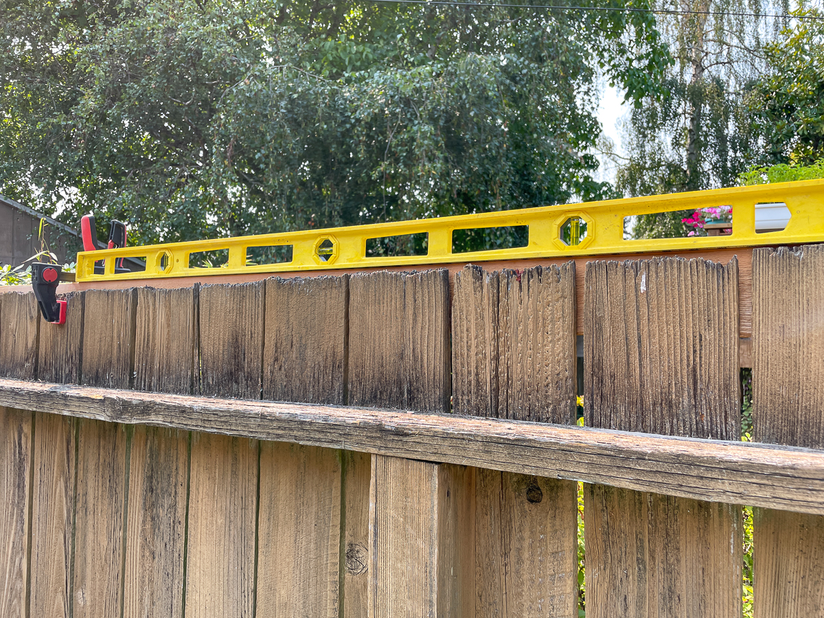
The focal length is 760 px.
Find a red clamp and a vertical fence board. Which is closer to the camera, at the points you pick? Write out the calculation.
Red clamp: pixel (48, 292), depth ≈ 134.6 cm
Vertical fence board: pixel (399, 340), depth ≈ 100.6 cm
Depths: 100.6 < 134.6
Answer: vertical fence board
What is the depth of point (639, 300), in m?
0.865
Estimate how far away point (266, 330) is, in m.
1.108
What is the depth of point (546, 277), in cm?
91.3
